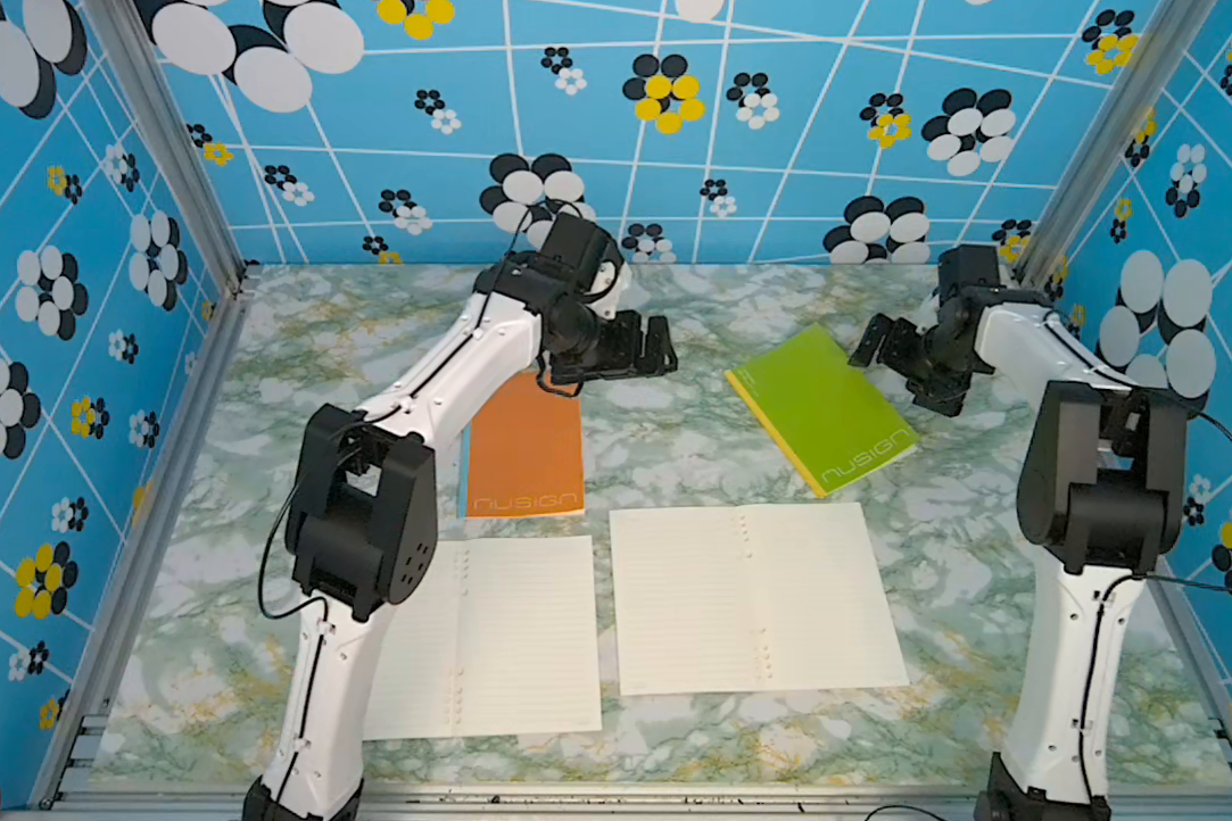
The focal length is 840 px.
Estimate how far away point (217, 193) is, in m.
1.165
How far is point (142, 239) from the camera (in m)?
1.051
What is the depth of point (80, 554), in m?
0.917
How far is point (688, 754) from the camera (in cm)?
81.7
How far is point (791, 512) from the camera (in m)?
0.999
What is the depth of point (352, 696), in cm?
61.4
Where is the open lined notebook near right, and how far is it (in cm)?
(743, 596), 92.7 cm
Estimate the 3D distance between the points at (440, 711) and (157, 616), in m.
0.335
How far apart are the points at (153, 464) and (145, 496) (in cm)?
4.6
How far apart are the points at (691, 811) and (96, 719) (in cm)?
61.0
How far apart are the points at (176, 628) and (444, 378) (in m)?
0.513
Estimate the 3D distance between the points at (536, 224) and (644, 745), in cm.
70.3
